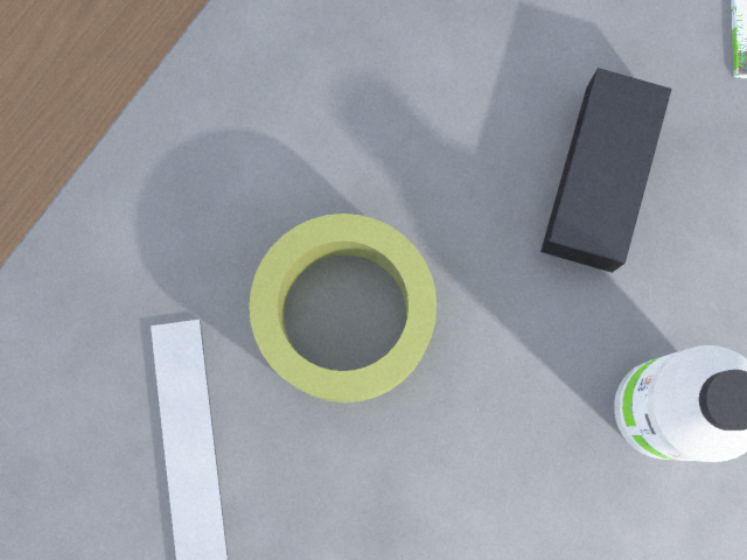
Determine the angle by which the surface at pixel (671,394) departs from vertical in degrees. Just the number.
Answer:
33
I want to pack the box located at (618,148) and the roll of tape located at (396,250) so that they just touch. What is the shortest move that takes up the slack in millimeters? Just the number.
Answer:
74
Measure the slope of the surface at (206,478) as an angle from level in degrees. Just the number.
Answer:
0
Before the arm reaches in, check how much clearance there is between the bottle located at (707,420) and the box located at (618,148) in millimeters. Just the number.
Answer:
59
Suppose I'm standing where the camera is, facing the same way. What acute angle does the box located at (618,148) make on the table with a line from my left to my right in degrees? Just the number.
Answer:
73
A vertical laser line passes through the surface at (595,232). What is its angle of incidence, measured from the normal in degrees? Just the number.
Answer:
0
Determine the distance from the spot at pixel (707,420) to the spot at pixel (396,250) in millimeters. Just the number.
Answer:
199
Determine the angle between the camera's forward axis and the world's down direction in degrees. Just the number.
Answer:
9
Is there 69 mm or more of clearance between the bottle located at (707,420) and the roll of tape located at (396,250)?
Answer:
yes
